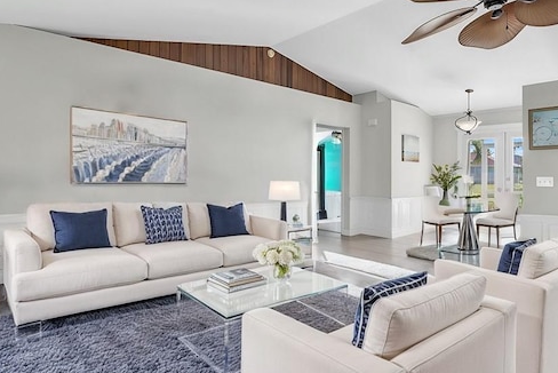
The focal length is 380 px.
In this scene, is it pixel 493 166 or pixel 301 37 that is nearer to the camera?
pixel 301 37

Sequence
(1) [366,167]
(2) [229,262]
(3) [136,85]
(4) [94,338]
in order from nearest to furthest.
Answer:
(4) [94,338] → (2) [229,262] → (3) [136,85] → (1) [366,167]

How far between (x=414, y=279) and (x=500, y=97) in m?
6.11

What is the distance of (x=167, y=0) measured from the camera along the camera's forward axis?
3480mm

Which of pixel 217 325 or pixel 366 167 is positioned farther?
pixel 366 167

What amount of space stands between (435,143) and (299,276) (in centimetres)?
621

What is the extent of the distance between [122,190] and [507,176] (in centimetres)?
692

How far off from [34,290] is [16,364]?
586mm

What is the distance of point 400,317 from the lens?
127 centimetres

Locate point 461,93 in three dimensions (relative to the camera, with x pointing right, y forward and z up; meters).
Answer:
(3.19, 6.44, 1.63)

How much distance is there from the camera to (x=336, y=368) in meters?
1.19

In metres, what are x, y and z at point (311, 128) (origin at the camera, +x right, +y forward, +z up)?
(0.57, 6.53, 1.01)

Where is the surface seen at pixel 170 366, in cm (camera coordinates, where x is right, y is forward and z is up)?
(-66, 239, -109)

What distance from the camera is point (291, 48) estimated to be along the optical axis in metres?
5.87

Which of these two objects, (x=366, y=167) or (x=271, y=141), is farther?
(x=366, y=167)

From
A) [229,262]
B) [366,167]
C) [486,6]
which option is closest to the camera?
[486,6]

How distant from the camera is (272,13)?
4082mm

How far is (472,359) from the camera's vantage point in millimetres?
1416

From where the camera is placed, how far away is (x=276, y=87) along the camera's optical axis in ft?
19.8

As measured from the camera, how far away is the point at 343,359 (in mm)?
1217

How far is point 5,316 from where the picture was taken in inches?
126

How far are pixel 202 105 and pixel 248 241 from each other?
2.19 m

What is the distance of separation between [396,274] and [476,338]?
319 cm
